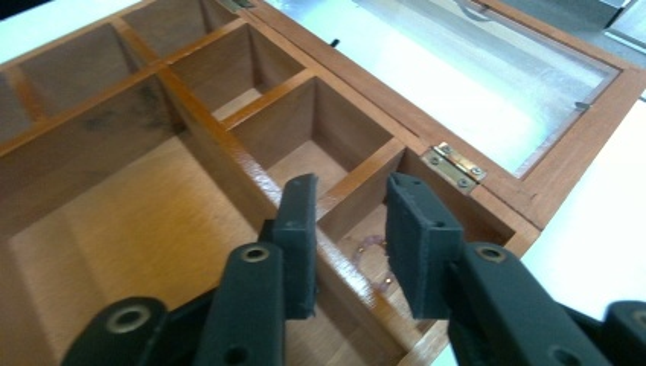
Seen from the camera, the brass hinge located at (445, 160) lies at a depth of 14.6 cm.
From the wooden box located at (191, 102) to the brass hinge located at (445, 160) it is 12.6 cm.
The estimated depth of the wooden box from the camera is 16.7 cm.
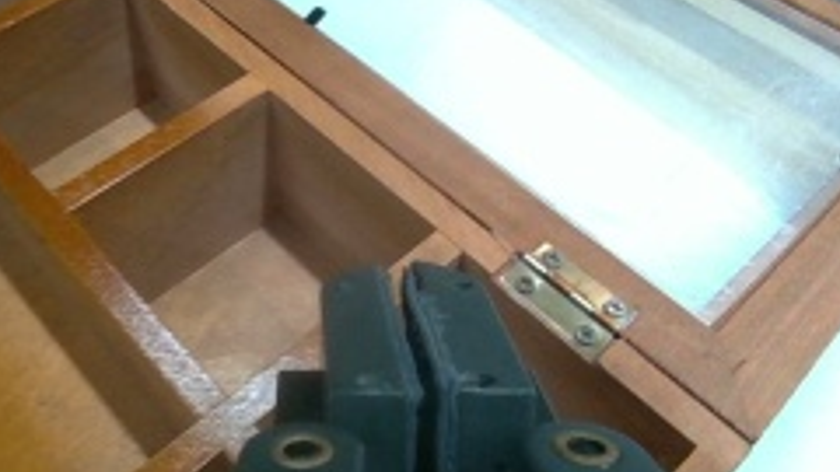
Seen from the camera, the brass hinge located at (561, 295) lies at a depth of 15.1 cm.
